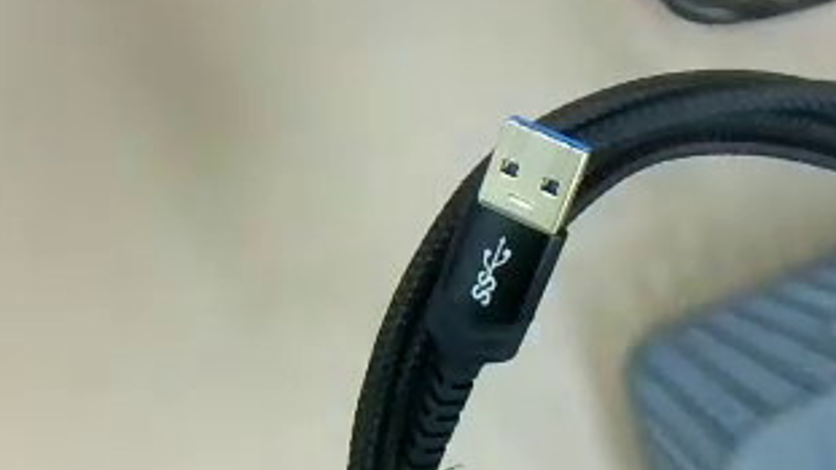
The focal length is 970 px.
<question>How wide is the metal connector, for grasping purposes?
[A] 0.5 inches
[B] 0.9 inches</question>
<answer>[A]</answer>
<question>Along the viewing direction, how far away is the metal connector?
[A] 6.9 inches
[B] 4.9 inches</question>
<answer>[B]</answer>
